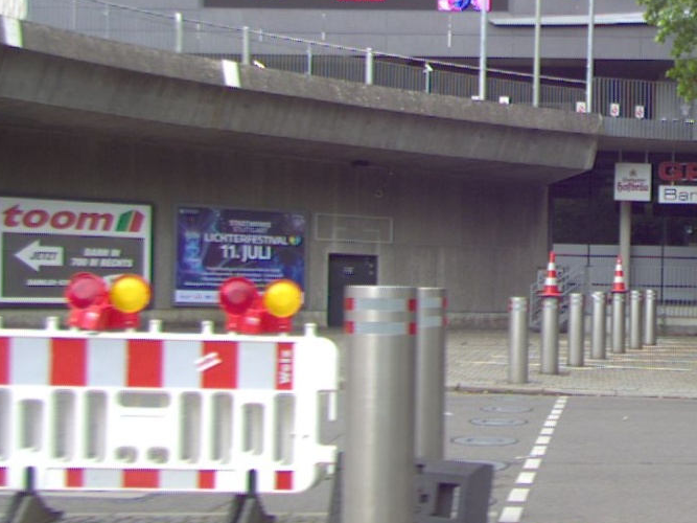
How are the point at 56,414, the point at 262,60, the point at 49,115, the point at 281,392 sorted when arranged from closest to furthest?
1. the point at 281,392
2. the point at 56,414
3. the point at 262,60
4. the point at 49,115

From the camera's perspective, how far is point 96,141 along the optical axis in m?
29.5

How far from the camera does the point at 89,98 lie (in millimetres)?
25191

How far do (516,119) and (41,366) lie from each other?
23497 millimetres

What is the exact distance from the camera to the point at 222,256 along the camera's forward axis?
30.4 metres

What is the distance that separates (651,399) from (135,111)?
659 inches

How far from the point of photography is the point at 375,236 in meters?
32.2

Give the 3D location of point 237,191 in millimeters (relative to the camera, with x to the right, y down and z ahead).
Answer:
(-2950, -1876, 30722)

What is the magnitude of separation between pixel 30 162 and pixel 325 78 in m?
7.94

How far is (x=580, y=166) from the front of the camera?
34.1 metres

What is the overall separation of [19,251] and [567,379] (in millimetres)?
17578

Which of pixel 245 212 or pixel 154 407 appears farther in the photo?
pixel 245 212

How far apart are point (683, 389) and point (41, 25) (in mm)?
15779

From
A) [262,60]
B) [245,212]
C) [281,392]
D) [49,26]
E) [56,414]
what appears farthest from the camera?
[245,212]

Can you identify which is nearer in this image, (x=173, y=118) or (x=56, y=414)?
(x=56, y=414)

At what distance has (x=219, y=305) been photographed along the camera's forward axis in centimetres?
3053

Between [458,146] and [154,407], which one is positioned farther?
[458,146]

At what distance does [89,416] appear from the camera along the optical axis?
10827 millimetres

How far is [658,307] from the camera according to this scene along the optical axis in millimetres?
29344

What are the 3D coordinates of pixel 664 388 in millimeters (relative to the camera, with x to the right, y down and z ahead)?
(4560, 1775, 14398)

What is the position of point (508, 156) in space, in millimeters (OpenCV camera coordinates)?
(4632, -2946, 29632)

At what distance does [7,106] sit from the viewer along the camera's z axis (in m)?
27.1

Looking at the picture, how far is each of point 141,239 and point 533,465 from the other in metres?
22.9
